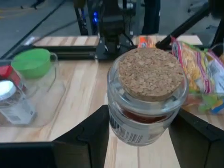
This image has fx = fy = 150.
[request] How far off is the cork-topped jar @ <145, 95> from the point at <37, 122> (metres)?
[reply] Around 0.385m
[request] What is the distance between the point at <82, 23> and the point at <195, 126>, measured point to point (metres)?
[reply] Around 2.564m
[request] Estimate depth: the point at <195, 126>. (Unit: metres)
[reply] Around 0.067m
[request] The cork-topped jar @ <145, 95> is how far from the camera (metres)?
[reply] Around 0.057m
[request] how far away is the point at <84, 105> from the camera in this shot
(Unit: metres)
[reply] Around 0.415m
